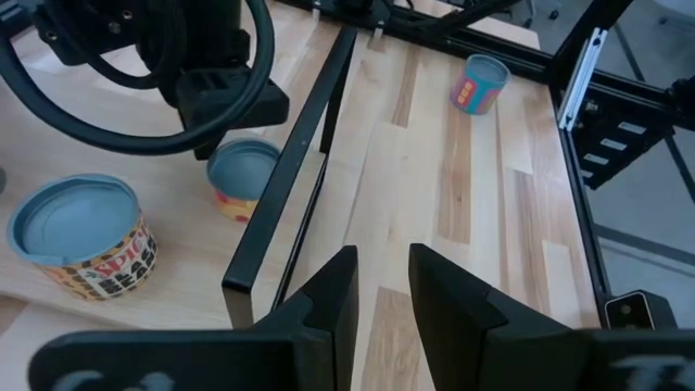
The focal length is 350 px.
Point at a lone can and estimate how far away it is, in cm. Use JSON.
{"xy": [480, 83], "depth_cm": 47.2}
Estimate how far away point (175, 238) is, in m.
0.27
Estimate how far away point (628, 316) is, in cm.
32.7
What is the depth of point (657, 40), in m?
2.50
